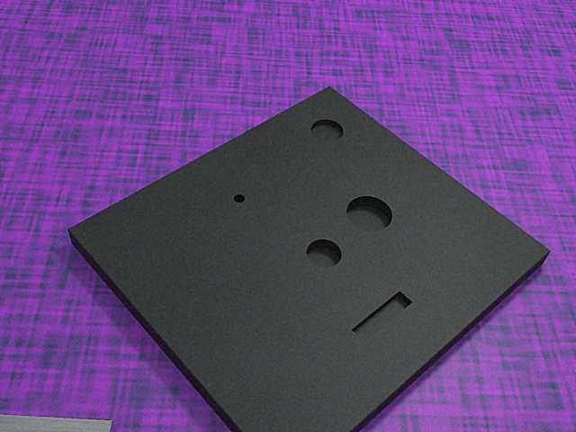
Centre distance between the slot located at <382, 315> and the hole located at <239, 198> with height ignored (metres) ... 0.111
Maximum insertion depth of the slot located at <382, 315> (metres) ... 0.005
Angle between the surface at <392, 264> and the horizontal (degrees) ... 0
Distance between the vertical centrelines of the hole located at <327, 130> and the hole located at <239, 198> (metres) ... 0.084
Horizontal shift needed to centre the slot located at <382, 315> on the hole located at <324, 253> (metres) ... 0.049
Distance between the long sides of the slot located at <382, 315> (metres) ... 0.009
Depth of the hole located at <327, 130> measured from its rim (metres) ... 0.005
